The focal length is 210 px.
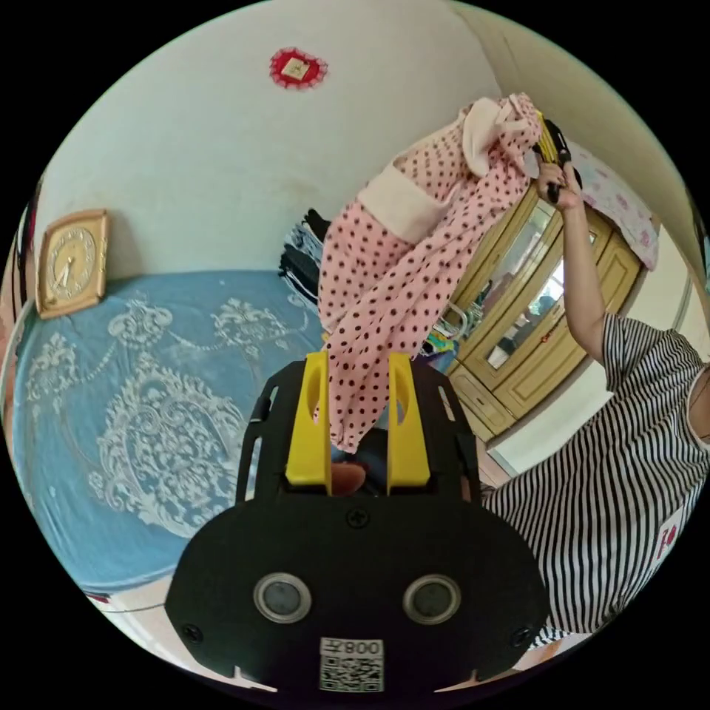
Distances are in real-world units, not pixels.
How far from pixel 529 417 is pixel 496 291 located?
117.5cm

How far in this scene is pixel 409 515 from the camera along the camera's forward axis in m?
0.047

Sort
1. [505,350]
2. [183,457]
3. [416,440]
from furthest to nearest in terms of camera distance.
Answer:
[505,350]
[183,457]
[416,440]

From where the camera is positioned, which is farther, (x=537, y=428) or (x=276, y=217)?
(x=537, y=428)

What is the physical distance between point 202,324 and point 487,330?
2017 mm

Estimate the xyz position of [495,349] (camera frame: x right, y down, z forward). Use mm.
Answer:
(1265, -104, 1646)

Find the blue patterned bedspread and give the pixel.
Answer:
(148,384)

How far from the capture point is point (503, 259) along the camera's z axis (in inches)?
54.77

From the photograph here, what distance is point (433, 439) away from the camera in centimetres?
7.3

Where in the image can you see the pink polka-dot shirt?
[403, 259]

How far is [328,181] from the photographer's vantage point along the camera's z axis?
975 millimetres

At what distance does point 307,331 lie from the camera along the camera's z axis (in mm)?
906

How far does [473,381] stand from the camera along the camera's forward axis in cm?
184.6

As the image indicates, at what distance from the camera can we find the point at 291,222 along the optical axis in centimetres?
103.9

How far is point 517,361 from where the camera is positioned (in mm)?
1521

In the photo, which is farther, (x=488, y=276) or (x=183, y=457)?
(x=488, y=276)

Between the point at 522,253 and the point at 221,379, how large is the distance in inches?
85.66

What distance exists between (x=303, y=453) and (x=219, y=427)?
0.529 metres

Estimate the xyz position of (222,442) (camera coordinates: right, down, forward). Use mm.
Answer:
(-334, 202, 427)
